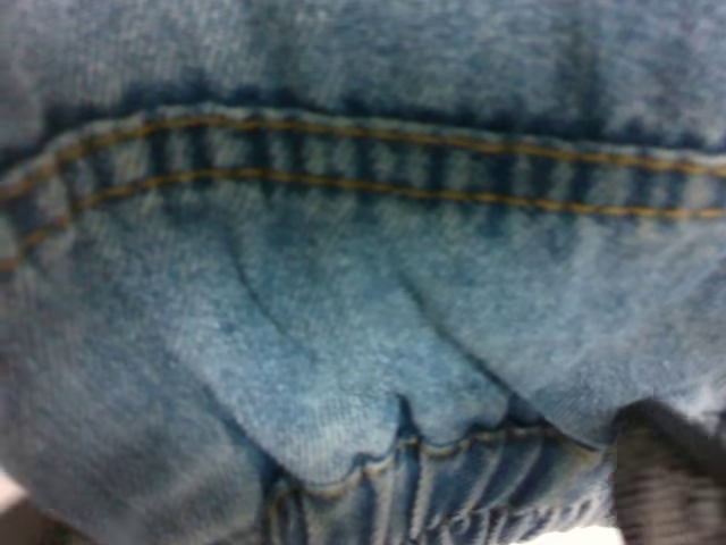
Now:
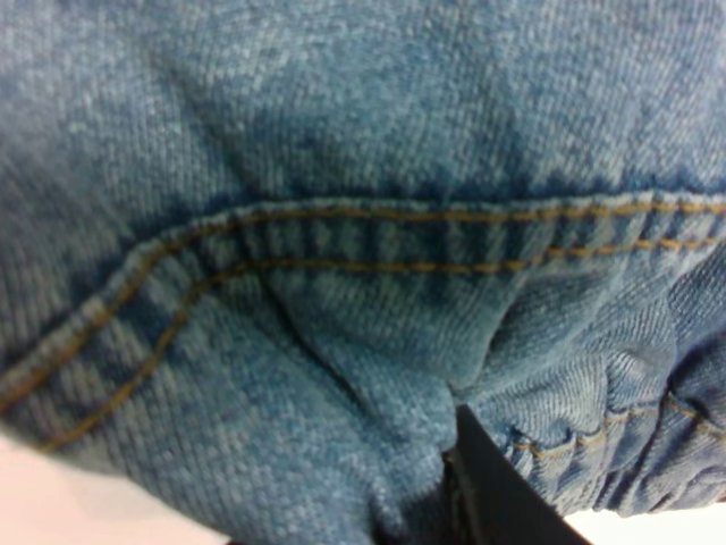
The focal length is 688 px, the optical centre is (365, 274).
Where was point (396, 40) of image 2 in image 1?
out of view
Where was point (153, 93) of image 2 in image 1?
out of view
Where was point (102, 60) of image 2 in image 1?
out of view
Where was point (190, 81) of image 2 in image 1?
out of view
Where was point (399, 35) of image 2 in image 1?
out of view
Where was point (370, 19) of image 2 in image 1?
out of view
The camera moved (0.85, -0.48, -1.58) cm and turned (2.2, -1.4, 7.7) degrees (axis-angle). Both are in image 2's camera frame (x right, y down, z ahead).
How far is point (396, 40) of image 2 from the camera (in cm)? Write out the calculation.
In image 1: out of view, so can't triangulate
Depth ≈ 8.8 cm
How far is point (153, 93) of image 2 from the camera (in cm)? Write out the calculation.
In image 1: out of view, so can't triangulate
Depth ≈ 8.6 cm
